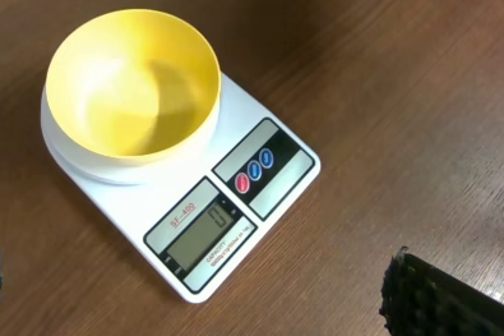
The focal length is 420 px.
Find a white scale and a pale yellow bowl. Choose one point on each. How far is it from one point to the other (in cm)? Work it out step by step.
White scale: pixel (193, 216), depth: about 30.9 cm
Pale yellow bowl: pixel (134, 73), depth: about 33.5 cm
Difference across the image: about 12.0 cm
Depth difference = 33.5 - 30.9 = 2.6 cm
Straight-line distance = sqrt(difference across the image^2 + depth difference^2) = sqrt(12.0^2 + 2.6^2) = 12.3 cm
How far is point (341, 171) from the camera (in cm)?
34.9
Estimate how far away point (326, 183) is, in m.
0.345
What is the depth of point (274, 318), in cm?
29.8
